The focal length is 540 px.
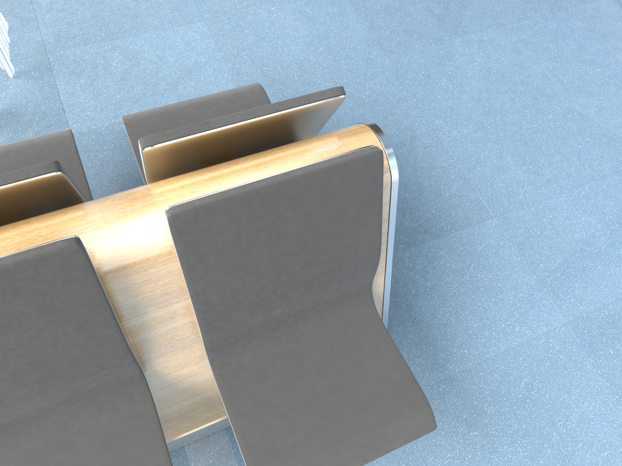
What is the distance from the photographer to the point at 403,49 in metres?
2.67

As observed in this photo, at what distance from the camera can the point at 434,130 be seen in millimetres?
2426

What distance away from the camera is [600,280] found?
213 cm

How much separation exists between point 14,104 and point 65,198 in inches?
50.2

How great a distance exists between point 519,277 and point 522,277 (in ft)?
0.05

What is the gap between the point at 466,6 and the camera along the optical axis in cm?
288

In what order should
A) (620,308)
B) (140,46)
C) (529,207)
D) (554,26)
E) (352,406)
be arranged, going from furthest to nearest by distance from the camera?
(554,26) → (140,46) → (529,207) → (620,308) → (352,406)

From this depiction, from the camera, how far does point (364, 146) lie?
4.35ft

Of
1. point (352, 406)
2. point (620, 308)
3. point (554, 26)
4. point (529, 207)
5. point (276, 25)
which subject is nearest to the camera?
point (352, 406)

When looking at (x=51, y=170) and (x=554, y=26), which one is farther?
(x=554, y=26)

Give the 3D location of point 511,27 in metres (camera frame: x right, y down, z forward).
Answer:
(1.06, -1.09, 2.84)

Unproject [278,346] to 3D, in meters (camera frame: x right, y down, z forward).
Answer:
(-0.09, 0.31, 1.47)

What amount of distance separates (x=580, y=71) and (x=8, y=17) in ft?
9.14

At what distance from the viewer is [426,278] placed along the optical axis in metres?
2.05

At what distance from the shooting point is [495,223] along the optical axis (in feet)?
7.25

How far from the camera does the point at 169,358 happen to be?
4.61ft

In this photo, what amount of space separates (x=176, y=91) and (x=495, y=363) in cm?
173

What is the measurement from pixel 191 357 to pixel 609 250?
5.70 feet

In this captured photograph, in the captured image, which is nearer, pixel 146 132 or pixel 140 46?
pixel 146 132

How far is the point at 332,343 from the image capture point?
1.49m

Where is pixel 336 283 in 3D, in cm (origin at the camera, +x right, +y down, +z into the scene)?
(7, 13, 141)

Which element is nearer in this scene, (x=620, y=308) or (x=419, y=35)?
(x=620, y=308)

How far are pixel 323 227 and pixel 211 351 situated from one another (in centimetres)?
46
